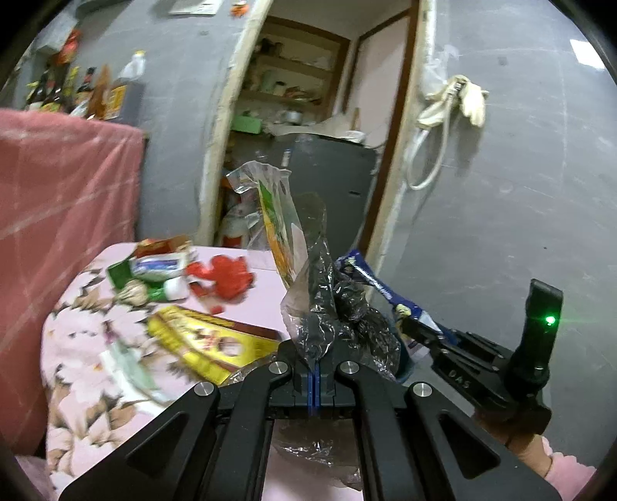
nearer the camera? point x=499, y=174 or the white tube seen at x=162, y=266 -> white tube seen at x=162, y=266
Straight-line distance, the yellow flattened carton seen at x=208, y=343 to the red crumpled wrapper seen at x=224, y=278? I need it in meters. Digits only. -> 0.109
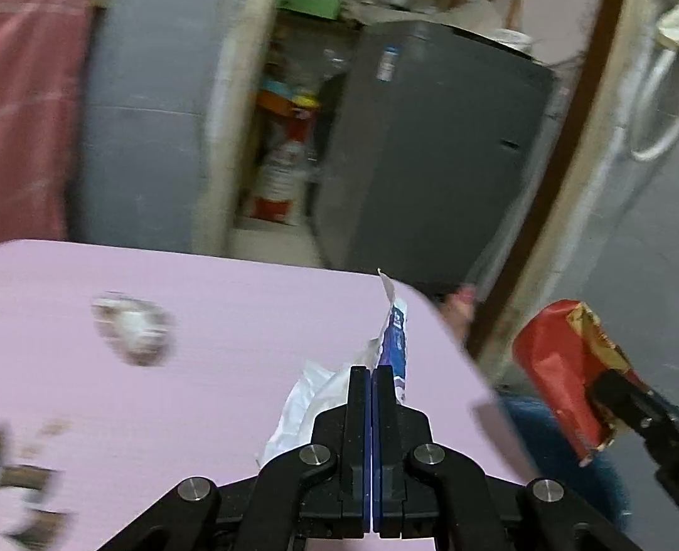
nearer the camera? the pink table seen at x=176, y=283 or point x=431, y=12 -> pink table seen at x=176, y=283
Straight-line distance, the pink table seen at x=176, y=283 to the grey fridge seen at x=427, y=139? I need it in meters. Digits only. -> 0.843
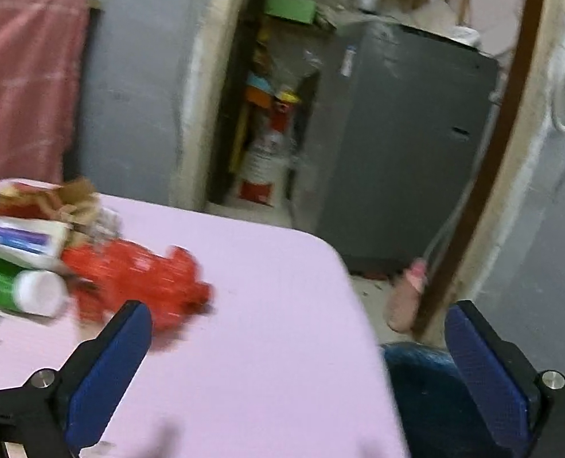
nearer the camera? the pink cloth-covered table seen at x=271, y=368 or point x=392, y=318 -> pink cloth-covered table seen at x=271, y=368
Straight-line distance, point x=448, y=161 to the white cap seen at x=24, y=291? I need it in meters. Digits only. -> 1.149
